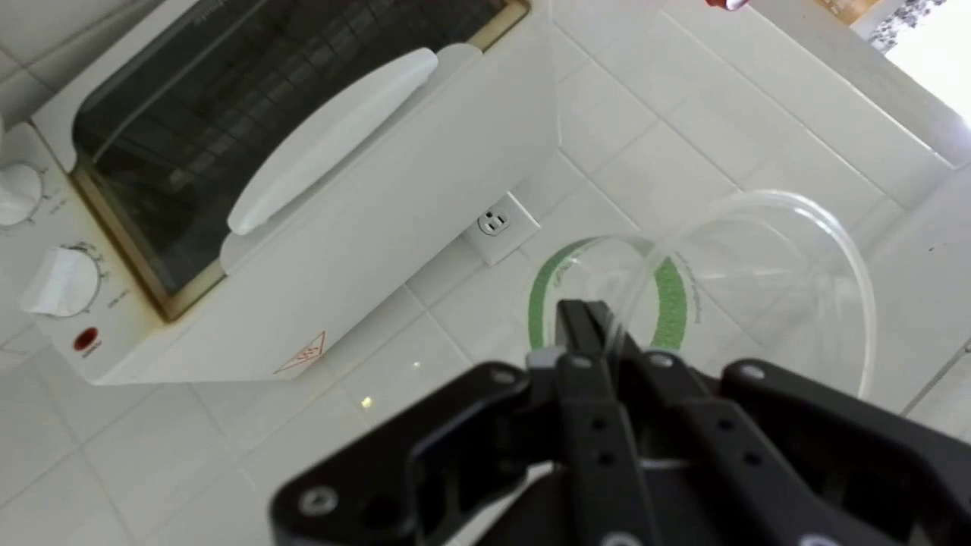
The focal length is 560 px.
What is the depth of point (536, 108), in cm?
42.8
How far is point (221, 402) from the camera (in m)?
0.538
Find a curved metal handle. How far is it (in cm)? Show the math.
Position in the image: (345, 120)
Opposite edges: (227, 221), (428, 49)
Apparent span = sqrt((428 - 227)^2 + (221 - 49)^2) = 265 px
Physical span ≈ 14.5 cm
Distance = focal length * physical span / apparent span = 560 * 14.5 / 265 = 30.6 cm
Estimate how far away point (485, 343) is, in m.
0.546
